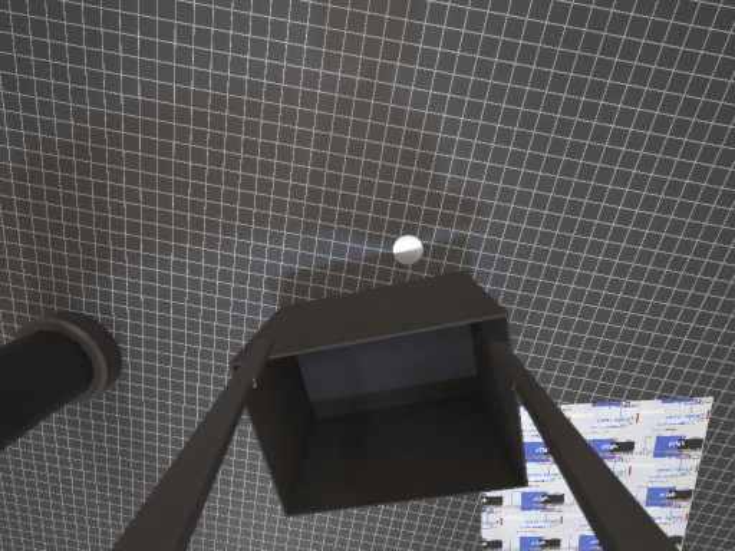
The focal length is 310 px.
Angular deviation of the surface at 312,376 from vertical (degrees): 89
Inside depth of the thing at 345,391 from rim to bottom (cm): 10
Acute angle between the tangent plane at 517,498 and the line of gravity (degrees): 90
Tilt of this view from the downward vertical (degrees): 15
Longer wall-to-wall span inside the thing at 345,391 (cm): 16
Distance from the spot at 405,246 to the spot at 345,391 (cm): 15
